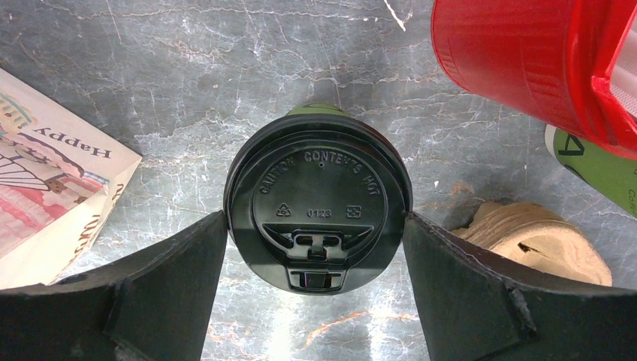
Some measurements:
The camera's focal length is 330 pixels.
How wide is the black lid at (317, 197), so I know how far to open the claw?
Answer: 8.3 cm
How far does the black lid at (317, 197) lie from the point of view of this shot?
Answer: 14.2 cm
